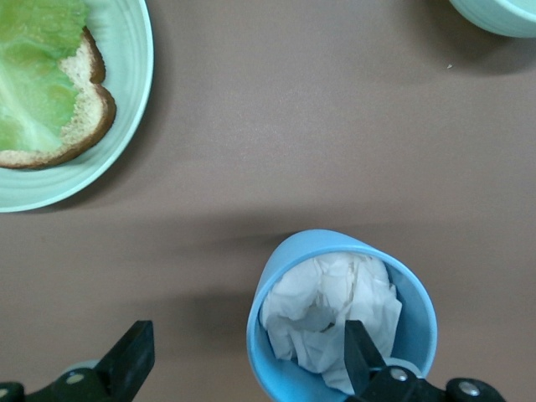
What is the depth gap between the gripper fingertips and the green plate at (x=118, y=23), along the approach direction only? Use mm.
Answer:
65 mm
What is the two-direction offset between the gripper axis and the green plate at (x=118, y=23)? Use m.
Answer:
left 0.09 m and up 0.18 m
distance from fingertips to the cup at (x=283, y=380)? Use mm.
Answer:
29 mm
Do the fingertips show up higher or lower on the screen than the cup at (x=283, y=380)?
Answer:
higher
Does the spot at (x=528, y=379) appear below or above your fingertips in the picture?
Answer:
below
